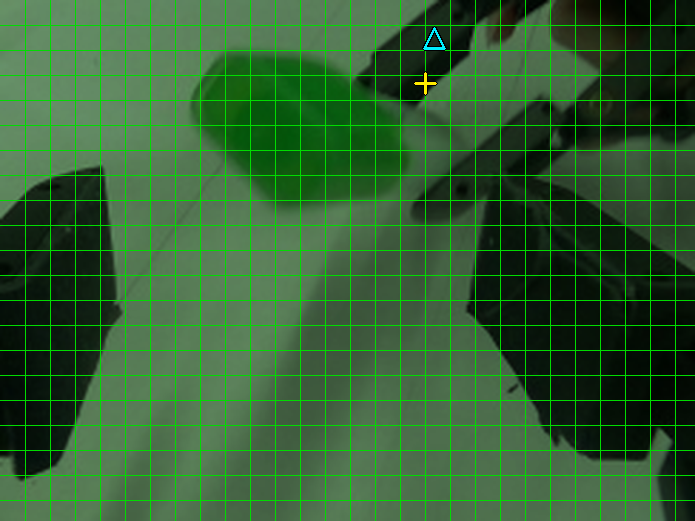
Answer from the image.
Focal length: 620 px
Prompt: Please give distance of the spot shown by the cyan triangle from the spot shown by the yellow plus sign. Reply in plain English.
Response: As the crow flies, the spot shown by the cyan triangle to the spot shown by the yellow plus sign is 1.4 centimetres.

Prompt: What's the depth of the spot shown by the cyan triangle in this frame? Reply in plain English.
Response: Measured from the camera, the spot shown by the cyan triangle is 16.3 centimetres away.

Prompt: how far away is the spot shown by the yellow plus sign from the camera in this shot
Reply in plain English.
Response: The spot shown by the yellow plus sign sits 17.4 centimetres from the camera.

